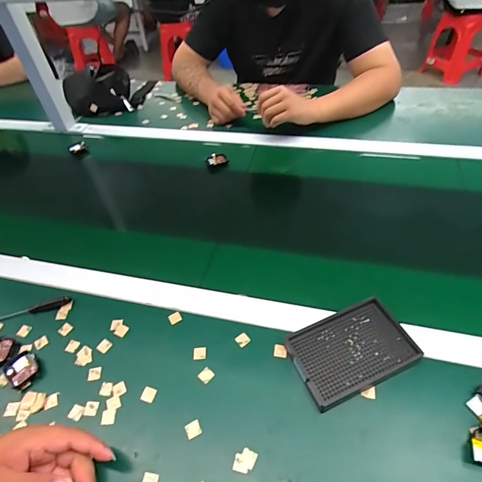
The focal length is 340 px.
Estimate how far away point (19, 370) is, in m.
0.443
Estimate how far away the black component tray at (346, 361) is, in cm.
41.8
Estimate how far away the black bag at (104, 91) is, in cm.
98.3
